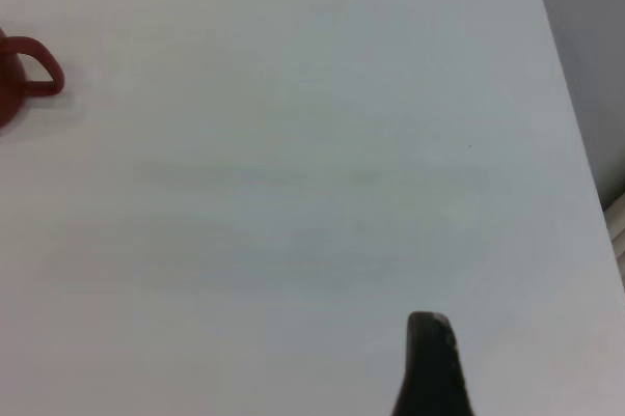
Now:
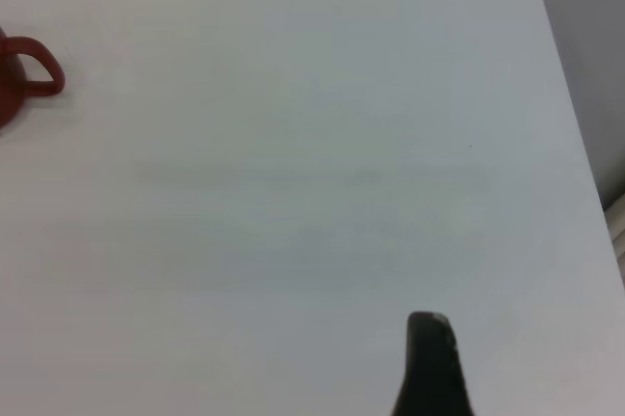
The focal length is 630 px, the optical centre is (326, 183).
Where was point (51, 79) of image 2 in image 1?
[50, 79]
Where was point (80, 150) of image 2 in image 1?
[79, 150]
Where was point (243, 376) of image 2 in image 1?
[242, 376]
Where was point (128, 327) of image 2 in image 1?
[127, 327]
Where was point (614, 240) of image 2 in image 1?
[613, 240]
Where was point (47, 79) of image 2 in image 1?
[46, 79]
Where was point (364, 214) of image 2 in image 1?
[364, 214]
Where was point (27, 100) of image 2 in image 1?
[26, 99]
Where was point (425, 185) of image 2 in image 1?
[424, 185]
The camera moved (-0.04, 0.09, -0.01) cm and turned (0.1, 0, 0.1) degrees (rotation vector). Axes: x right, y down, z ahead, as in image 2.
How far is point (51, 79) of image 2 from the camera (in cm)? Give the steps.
In image 1: (50, 79)
Lens distortion: small
Corrected for the turn = (50, 79) rotated by (-0.1, 0, -0.1) degrees = (50, 81)
Disparity in y = 81 - 79 = 2 px, too small to triangulate
Estimated depth ≈ 56.2 cm
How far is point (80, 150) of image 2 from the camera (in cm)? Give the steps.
In image 1: (79, 150)
Lens distortion: small
Corrected for the turn = (79, 150) rotated by (-0.1, 0, -0.1) degrees = (79, 152)
Disparity in y = 152 - 150 = 2 px, too small to triangulate
Estimated depth ≈ 53.6 cm
